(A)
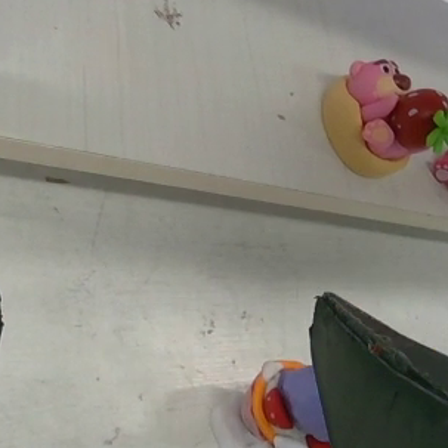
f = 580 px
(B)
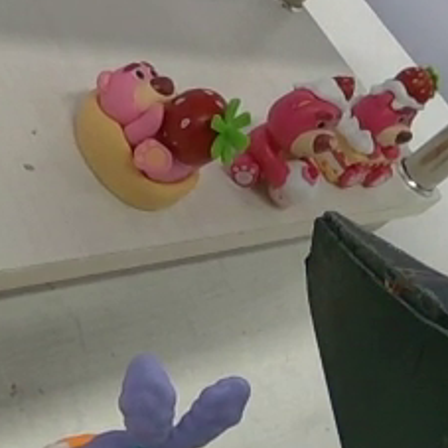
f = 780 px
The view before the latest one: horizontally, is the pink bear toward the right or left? right
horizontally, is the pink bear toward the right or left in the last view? left
